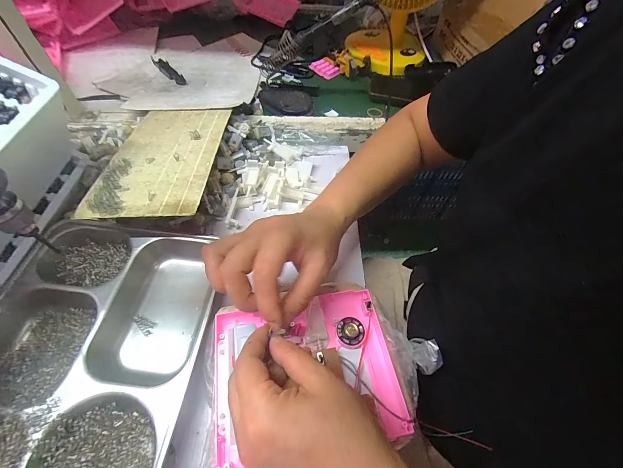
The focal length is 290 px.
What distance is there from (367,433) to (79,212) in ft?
1.16

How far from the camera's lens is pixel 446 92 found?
12.53 inches

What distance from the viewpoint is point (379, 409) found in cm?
25.3

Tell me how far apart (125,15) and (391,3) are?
2.095ft

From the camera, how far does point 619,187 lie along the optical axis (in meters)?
0.34

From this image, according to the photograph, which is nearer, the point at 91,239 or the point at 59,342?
the point at 59,342

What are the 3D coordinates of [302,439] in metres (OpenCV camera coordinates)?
(-0.005, 0.114, 0.159)

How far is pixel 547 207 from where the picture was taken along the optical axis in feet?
1.25

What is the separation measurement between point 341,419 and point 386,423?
4.09 inches

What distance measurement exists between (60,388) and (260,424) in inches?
8.82

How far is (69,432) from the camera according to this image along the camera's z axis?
24.2 cm

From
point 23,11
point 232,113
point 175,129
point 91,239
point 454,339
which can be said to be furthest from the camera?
point 23,11

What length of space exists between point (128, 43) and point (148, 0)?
0.563ft

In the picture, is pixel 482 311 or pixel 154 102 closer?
pixel 482 311

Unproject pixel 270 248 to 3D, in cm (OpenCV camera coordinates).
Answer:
(-3.0, 1.0, 21.0)

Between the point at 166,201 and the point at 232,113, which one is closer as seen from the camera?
the point at 166,201

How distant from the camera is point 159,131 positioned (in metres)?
0.43

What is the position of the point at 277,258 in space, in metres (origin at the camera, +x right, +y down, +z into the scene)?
(-0.025, 0.018, 0.208)

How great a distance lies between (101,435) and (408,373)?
0.924ft

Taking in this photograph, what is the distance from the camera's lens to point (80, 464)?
0.23 meters

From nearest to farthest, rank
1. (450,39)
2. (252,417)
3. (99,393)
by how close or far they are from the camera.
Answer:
(252,417) → (99,393) → (450,39)

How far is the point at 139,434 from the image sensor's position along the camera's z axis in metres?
0.25

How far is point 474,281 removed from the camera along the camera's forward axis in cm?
41.3
